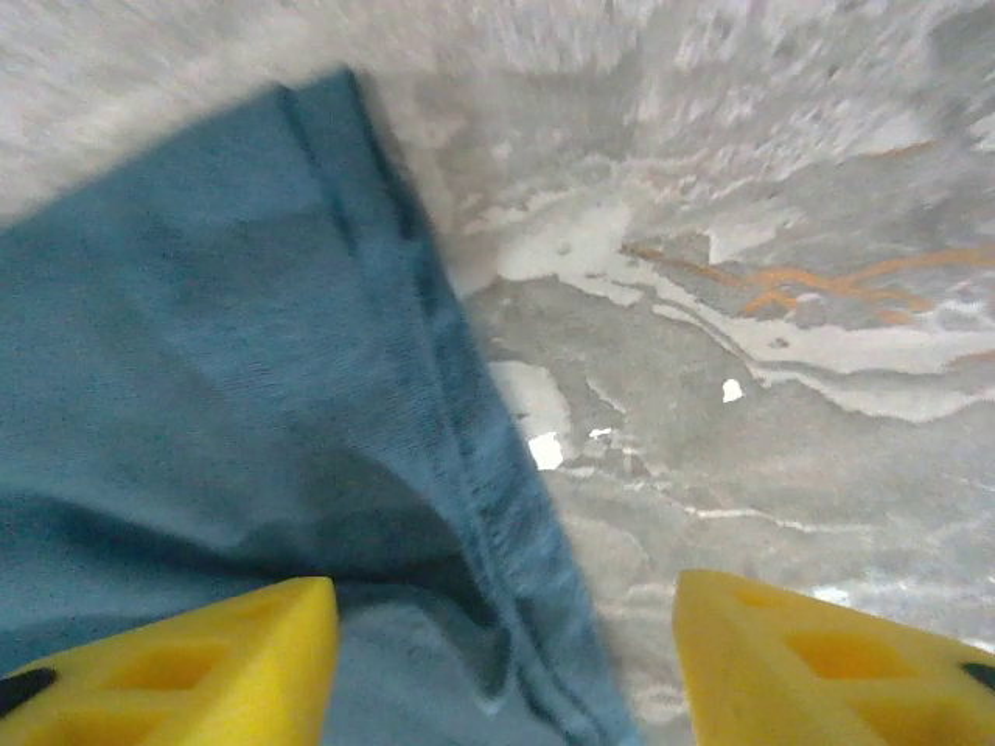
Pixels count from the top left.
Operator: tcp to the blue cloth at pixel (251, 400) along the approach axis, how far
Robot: 0.022 m
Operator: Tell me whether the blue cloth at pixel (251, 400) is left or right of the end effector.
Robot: left
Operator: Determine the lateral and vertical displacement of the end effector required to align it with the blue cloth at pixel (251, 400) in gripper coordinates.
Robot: 0.043 m to the left / 0.024 m up
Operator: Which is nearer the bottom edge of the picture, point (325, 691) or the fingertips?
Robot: point (325, 691)
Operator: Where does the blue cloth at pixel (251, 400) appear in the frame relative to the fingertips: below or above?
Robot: above
